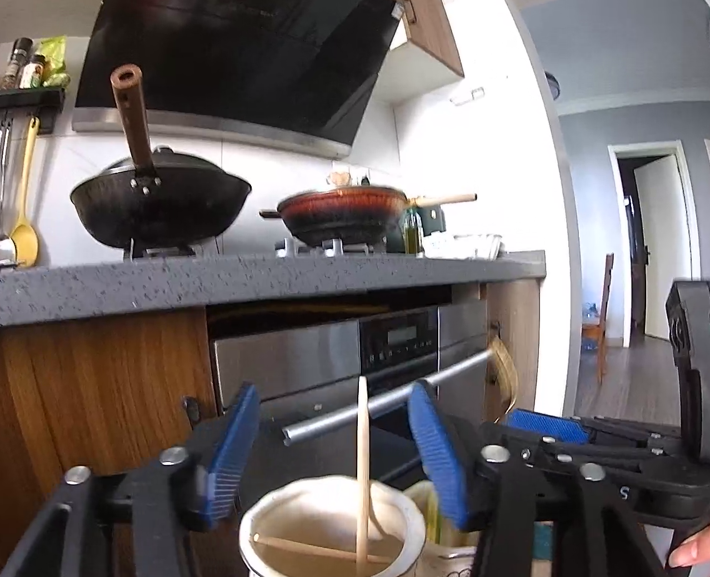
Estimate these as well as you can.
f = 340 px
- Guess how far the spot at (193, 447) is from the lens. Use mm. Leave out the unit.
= 83
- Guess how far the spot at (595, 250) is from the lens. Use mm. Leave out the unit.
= 2859
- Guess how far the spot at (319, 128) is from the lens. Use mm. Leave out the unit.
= 1012
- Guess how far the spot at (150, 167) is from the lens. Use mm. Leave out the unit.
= 393
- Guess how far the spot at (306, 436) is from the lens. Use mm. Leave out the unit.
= 342
